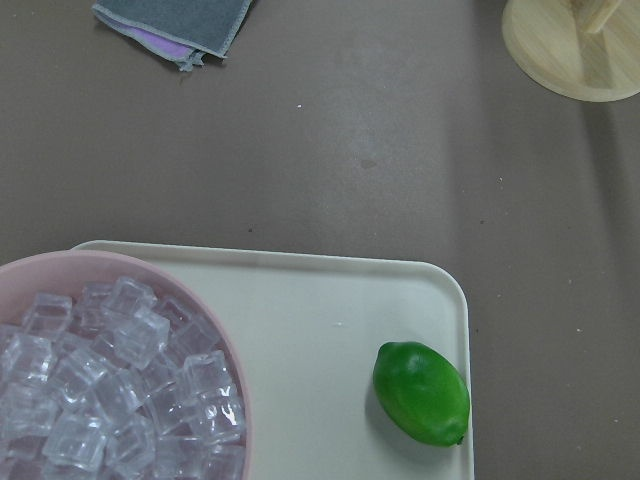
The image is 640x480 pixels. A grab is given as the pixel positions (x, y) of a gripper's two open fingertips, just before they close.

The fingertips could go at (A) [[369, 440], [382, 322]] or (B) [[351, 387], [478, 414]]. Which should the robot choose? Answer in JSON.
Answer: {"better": "B", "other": "slips"}

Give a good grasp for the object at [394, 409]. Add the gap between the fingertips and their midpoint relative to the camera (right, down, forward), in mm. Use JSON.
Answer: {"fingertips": [[402, 326], [429, 465]], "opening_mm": 89, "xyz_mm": [63, 104, 310]}

